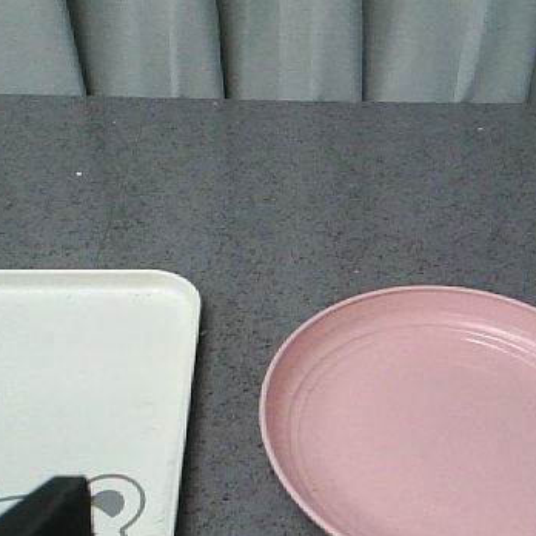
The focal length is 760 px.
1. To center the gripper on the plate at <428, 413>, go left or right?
Right.
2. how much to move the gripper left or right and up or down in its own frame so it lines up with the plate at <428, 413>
5.9 cm to the right, 11.4 cm down.
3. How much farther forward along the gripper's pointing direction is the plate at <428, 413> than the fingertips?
About 27.2 cm.
